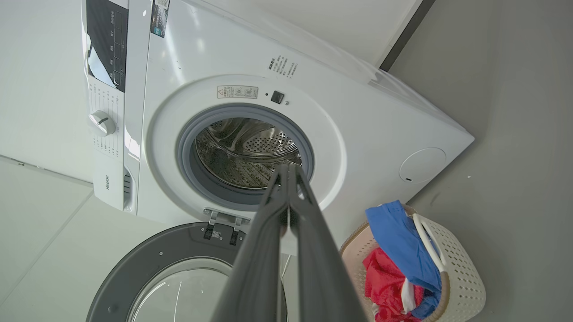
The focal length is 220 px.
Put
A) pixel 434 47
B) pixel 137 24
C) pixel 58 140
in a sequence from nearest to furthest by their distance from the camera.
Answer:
pixel 137 24 → pixel 434 47 → pixel 58 140

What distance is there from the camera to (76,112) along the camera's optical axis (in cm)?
109.6

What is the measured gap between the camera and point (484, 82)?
543 mm

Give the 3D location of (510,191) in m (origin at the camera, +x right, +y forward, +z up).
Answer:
(0.456, 0.425, -0.065)

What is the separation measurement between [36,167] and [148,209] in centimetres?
136.9

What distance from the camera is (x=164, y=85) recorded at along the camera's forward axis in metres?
0.417

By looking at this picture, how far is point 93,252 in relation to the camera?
1.131 meters

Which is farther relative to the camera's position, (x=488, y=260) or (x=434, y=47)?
(x=434, y=47)

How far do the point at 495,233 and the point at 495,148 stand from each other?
0.613 feet

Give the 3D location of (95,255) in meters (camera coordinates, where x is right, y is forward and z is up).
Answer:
(-0.986, 1.126, -0.505)

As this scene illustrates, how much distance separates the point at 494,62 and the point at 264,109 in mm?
591

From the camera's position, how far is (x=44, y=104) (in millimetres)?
1069

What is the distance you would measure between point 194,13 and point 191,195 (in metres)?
0.455

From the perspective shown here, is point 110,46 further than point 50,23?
No

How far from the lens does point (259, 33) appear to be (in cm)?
36.5

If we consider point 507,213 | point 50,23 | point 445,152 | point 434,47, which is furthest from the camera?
point 50,23

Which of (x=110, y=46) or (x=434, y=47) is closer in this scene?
(x=110, y=46)

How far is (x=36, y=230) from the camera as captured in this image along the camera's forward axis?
1103 millimetres

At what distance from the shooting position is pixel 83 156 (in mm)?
1266

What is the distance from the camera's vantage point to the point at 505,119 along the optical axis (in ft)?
1.551

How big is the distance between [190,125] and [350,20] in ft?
2.499

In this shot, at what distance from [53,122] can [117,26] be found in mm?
1217

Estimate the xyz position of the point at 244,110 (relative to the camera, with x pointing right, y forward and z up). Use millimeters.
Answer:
(-83, 468, 102)
